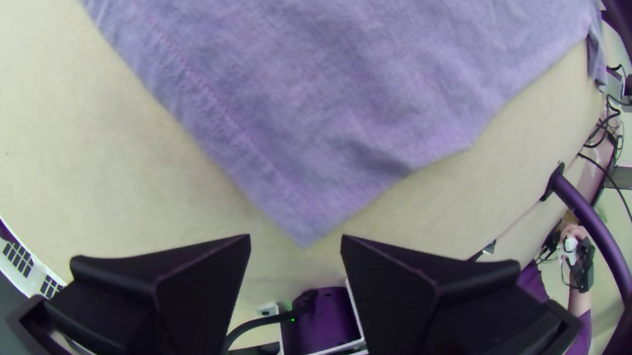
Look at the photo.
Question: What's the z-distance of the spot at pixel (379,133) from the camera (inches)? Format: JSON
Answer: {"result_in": 4.3}

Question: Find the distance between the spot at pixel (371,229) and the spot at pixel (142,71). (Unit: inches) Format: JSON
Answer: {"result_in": 6.1}

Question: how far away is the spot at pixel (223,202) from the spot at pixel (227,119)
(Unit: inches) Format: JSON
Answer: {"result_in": 1.8}

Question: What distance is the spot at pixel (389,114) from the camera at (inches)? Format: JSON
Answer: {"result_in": 4.1}

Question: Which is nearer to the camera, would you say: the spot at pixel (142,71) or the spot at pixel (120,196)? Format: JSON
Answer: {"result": "spot at pixel (142,71)"}

